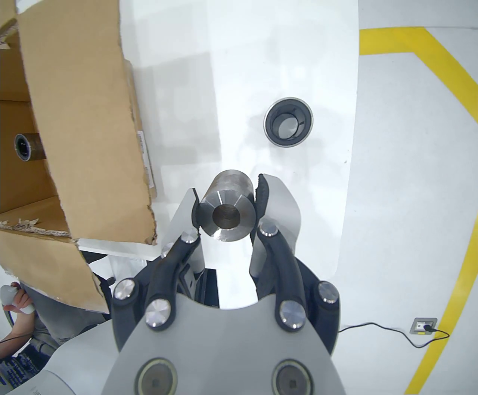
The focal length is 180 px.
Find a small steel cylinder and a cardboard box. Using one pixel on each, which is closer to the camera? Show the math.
Small steel cylinder: at (226, 207), depth ≈ 10.8 cm
Cardboard box: at (88, 189), depth ≈ 16.7 cm
Compare the depths: 10.8 < 16.7
Closer: small steel cylinder
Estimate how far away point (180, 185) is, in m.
0.325
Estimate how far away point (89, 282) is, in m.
0.218
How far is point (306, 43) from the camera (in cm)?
21.3
